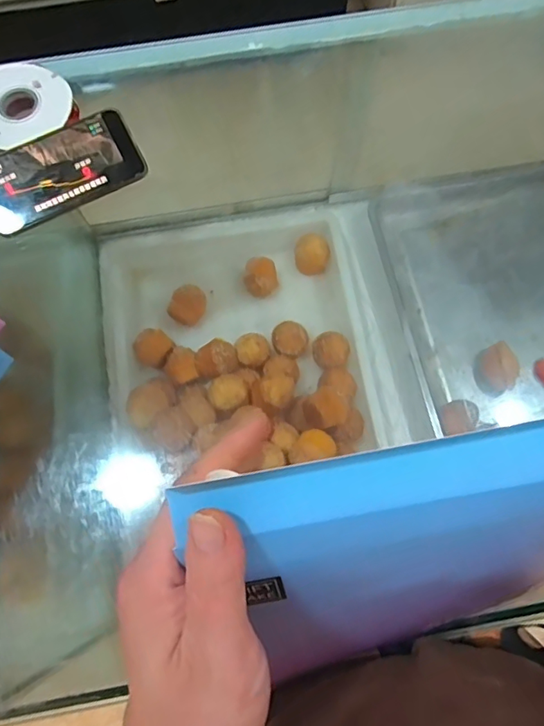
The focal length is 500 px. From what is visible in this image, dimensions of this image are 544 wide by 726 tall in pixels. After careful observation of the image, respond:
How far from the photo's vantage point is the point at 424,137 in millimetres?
1535

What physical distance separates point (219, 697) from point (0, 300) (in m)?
0.66

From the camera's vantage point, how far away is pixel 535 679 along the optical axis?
0.29m

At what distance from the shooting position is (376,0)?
1.76 meters

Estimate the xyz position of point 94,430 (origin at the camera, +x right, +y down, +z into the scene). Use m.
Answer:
(-0.275, 0.105, 0.784)

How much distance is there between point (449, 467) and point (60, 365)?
2.257 ft

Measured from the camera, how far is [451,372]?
0.82 m

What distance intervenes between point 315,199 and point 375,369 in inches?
12.92

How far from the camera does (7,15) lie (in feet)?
5.10

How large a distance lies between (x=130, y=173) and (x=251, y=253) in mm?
360

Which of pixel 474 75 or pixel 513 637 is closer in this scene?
pixel 513 637

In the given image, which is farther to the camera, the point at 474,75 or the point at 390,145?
the point at 390,145

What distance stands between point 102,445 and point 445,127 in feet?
4.32

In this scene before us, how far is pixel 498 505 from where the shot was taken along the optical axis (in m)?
0.22

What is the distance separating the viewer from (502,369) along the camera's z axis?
2.542 feet

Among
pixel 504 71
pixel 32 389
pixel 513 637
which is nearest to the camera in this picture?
pixel 513 637

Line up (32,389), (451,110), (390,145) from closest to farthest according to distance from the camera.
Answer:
1. (32,389)
2. (451,110)
3. (390,145)

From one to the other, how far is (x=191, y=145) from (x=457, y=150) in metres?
0.89

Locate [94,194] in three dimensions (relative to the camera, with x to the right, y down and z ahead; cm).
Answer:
(-18.1, -17.2, 51.5)

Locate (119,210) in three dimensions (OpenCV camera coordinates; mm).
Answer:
(-510, -512, 1692)

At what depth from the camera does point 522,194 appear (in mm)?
875

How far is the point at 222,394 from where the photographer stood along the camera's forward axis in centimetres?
69.3

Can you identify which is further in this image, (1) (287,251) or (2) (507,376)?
(1) (287,251)
